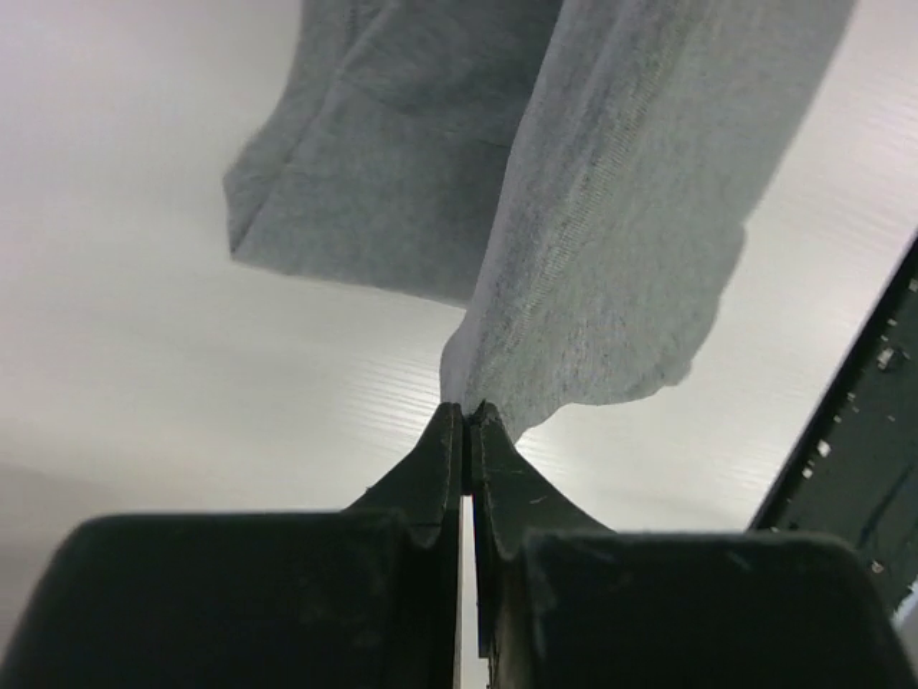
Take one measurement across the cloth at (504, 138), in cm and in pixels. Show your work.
True size ~ 24.2 cm
Edges: (300, 47), (742, 245)
Size in the image = sqrt((742 - 300)**2 + (245 - 47)**2) = 484 px
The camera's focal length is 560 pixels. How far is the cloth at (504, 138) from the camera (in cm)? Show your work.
Depth = focal length * true size / size in the image = 560 * 24.2 / 484 = 28.0 cm
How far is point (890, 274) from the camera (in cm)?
31.5
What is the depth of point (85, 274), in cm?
29.0
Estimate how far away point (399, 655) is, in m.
0.044
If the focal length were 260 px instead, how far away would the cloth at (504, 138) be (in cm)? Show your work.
Depth = focal length * true size / size in the image = 260 * 24.2 / 484 = 13.0 cm
